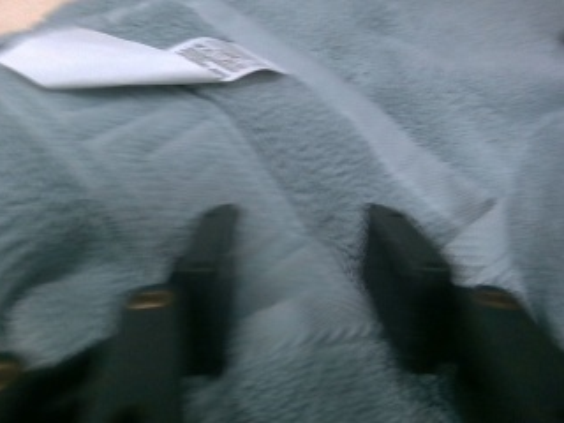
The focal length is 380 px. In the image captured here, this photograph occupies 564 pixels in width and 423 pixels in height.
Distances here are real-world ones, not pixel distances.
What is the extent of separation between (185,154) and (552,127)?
0.151 meters

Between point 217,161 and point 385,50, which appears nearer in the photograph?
point 217,161

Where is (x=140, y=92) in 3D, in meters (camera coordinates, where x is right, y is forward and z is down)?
(-0.052, 0.136, -0.043)

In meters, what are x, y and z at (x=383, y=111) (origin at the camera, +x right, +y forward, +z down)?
(0.041, 0.155, -0.040)

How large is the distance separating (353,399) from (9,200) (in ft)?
0.319

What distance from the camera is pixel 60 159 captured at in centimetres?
10.7

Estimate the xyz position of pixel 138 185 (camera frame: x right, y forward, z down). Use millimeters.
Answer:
(-41, 108, -7)

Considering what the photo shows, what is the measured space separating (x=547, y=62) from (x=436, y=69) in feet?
0.188

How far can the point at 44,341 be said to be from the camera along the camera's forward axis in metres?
0.085

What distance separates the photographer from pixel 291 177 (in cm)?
12.3

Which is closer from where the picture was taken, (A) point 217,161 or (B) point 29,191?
(B) point 29,191

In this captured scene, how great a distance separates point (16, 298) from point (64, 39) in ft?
0.354

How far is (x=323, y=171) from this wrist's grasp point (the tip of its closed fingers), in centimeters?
2.4

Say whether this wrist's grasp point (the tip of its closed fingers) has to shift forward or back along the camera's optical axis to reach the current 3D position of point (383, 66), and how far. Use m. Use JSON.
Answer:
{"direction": "forward", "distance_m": 0.055}

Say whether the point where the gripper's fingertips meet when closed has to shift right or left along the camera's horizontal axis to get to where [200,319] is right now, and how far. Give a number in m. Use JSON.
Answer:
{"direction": "left", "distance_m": 0.020}

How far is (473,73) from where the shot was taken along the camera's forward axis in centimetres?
17.3

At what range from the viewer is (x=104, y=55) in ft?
0.459

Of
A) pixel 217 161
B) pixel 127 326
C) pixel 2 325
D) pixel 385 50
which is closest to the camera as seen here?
pixel 127 326

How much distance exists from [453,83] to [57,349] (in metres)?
0.174

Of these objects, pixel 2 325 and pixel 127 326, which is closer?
pixel 127 326

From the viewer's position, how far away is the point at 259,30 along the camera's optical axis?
172mm

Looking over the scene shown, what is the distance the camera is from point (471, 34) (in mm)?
187

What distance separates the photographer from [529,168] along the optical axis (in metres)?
0.147

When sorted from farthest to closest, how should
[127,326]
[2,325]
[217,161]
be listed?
[217,161] → [2,325] → [127,326]

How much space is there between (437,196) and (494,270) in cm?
2.9

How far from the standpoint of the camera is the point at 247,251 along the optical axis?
10.2 centimetres

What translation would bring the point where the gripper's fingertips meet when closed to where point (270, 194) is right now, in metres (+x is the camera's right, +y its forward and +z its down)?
(-0.008, 0.004, -0.012)
